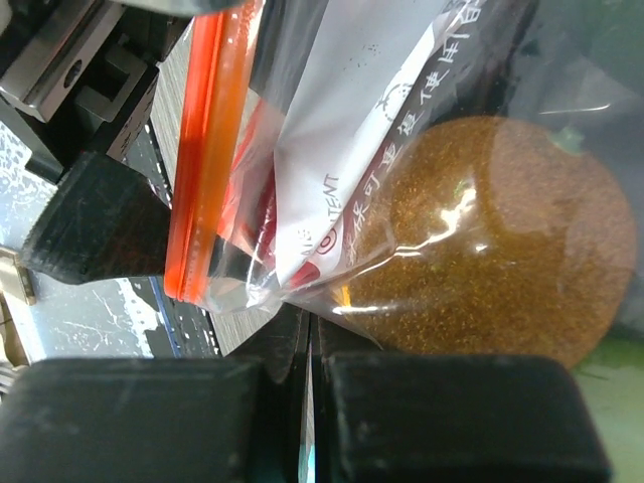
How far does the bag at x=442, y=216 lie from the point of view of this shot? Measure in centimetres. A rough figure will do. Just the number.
12
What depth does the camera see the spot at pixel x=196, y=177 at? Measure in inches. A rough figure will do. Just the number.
4
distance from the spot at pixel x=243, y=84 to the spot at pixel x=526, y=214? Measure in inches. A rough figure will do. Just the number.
3
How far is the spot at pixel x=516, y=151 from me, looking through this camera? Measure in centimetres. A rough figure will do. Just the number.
11
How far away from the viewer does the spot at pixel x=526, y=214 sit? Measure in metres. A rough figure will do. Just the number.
0.11
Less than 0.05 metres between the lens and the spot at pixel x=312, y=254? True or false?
false
